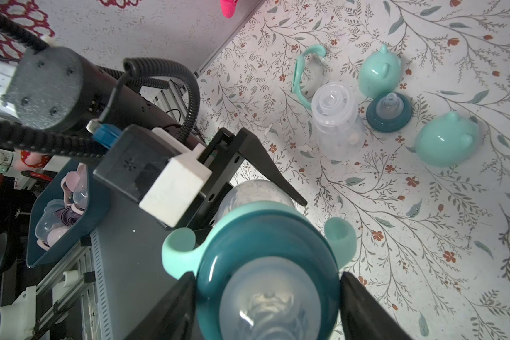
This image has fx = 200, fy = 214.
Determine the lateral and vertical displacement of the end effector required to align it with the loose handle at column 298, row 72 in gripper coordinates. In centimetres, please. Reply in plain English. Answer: In the end effector's frame, pointing the fingers straight at the loose handle at column 298, row 72 calls for a shift of 5.5 cm to the right and 8.0 cm up.
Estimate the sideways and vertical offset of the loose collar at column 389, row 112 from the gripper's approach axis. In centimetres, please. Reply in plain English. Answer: To center the loose collar at column 389, row 112 on the tool axis, the gripper moves 19.6 cm to the right and 2.6 cm up.
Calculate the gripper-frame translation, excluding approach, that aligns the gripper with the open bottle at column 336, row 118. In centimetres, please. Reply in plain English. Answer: You'd go 8.3 cm to the right and 3.5 cm up.
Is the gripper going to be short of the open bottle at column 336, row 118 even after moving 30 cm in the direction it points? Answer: No.
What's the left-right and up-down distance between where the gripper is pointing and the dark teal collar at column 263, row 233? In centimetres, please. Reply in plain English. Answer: It needs 0.2 cm to the left and 3.1 cm up.
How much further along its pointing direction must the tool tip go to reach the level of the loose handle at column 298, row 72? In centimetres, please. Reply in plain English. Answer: 35.7 cm forward.
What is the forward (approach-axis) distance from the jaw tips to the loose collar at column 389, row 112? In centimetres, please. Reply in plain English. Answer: 26.7 cm in the pointing direction.
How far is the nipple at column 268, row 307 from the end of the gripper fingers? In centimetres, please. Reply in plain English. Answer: Around 2.3 cm, I'd say.
